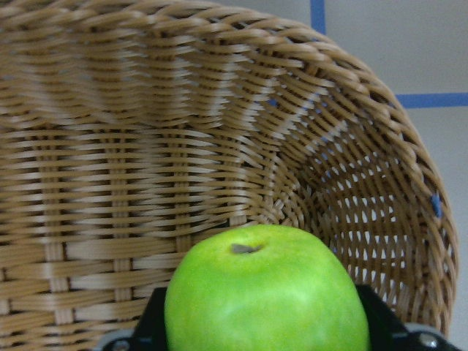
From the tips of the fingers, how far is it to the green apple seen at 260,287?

42 mm

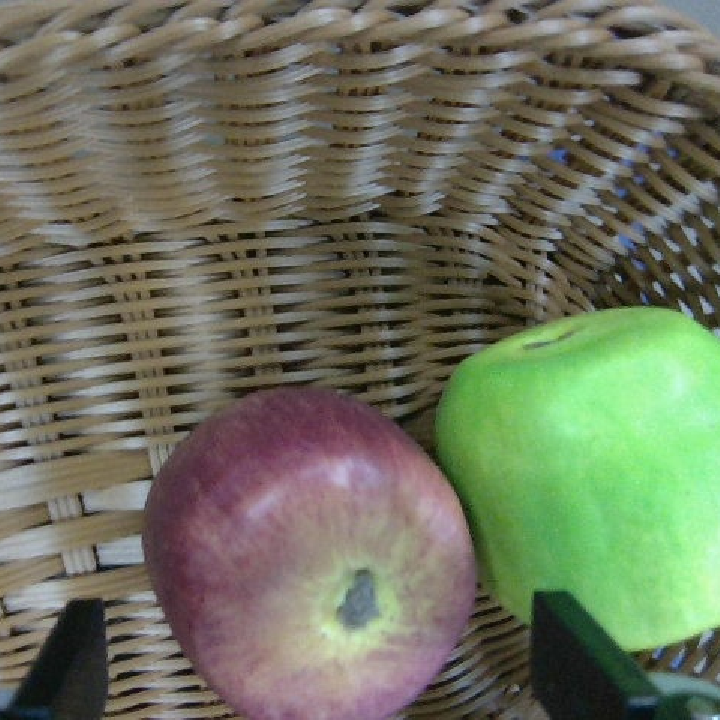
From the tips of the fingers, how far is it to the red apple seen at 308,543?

28 mm

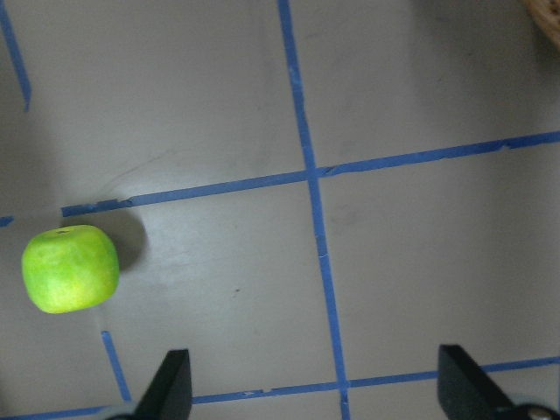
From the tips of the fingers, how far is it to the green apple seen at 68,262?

273 mm

